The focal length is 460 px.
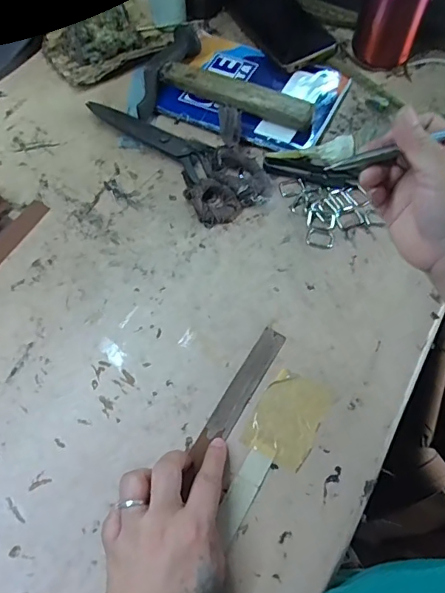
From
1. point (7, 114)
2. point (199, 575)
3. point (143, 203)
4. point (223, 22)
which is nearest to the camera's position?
point (199, 575)

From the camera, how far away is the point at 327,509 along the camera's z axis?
342mm

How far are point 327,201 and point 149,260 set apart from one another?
0.186 meters

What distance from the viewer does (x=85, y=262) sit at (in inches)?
17.50

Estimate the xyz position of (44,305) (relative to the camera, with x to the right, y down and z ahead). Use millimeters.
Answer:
(-163, 8, 425)

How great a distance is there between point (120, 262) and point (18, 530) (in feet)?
0.769

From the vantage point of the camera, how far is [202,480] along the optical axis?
0.328 metres

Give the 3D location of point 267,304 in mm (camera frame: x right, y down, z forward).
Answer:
(40, 7, 418)

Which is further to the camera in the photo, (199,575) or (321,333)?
(321,333)

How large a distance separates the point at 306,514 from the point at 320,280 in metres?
0.199

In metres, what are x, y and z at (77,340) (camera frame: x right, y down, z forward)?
(-0.127, 0.039, 0.408)

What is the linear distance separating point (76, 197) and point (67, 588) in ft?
1.134

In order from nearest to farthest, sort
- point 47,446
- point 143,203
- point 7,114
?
point 47,446 → point 143,203 → point 7,114

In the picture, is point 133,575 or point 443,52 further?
point 443,52

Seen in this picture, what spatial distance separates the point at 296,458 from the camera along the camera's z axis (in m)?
0.358

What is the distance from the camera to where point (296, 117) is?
19.32 inches

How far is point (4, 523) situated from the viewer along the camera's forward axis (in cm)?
34.3

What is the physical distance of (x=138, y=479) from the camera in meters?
0.319

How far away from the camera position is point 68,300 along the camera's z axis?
42.6cm

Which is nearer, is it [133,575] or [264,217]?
[133,575]

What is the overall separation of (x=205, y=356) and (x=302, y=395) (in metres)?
0.088

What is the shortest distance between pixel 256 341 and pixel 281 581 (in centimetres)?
17.8

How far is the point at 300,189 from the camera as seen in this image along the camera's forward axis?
47.7cm
